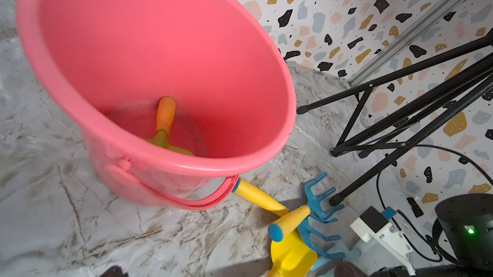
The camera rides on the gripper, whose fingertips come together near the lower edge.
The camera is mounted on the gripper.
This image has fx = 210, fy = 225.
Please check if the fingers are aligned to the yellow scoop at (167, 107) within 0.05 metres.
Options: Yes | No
No
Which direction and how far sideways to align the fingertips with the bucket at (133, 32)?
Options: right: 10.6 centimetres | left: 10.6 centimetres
left: 10.6 centimetres
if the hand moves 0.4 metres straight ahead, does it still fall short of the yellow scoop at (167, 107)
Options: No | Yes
No
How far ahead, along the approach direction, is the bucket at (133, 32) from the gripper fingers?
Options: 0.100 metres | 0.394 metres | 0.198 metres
0.198 metres
